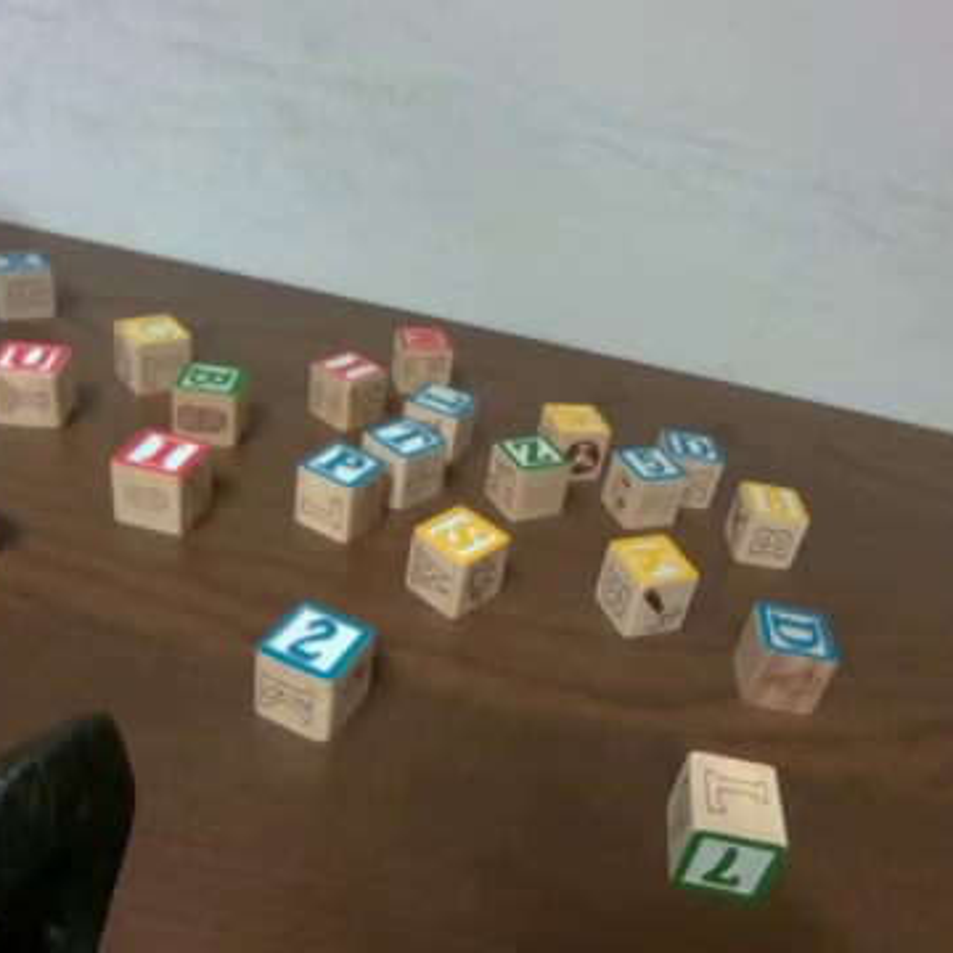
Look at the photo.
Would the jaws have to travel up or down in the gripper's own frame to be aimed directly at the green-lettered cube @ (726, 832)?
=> down
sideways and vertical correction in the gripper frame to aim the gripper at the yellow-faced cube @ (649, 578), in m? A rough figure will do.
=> right by 0.04, then down by 0.12
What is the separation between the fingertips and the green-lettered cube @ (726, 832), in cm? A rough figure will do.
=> 19
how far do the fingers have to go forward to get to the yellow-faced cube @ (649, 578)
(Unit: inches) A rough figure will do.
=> 9
